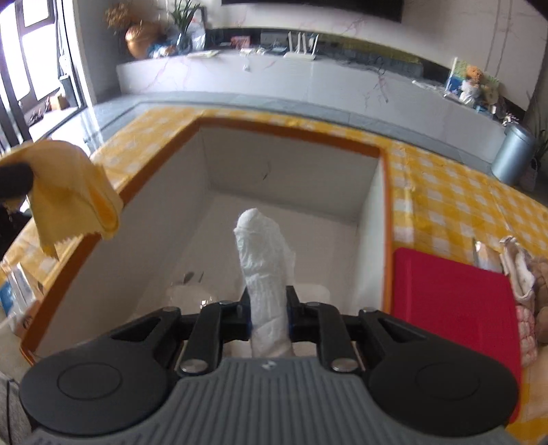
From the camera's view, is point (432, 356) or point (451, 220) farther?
point (451, 220)

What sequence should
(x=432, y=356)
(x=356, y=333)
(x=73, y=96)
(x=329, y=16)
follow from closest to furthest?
1. (x=432, y=356)
2. (x=356, y=333)
3. (x=329, y=16)
4. (x=73, y=96)

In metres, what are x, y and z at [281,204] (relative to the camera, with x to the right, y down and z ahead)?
(0.014, -0.034, 0.334)

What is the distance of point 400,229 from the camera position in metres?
0.316

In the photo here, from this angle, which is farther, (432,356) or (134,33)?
(134,33)

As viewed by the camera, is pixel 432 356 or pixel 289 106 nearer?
pixel 432 356

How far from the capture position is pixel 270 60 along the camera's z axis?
138.9cm

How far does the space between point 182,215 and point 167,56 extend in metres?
1.955

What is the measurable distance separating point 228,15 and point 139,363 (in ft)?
6.994

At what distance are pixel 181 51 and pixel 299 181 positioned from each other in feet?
6.302

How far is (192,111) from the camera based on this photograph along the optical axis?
545mm

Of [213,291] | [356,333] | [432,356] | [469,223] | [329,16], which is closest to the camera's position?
[432,356]

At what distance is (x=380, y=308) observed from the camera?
13.3 centimetres

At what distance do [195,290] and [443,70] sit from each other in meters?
1.979

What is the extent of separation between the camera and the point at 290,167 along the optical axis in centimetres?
28.9

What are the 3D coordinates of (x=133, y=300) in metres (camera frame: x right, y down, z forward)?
(-0.140, 0.070, 0.229)

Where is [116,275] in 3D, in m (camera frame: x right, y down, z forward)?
(-0.138, 0.040, 0.199)

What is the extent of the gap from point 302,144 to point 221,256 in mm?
152

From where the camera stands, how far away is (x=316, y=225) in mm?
313

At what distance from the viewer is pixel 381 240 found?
0.571 ft

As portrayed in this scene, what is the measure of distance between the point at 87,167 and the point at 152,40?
2.262 metres

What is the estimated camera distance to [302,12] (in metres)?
1.254

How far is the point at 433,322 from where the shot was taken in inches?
4.68
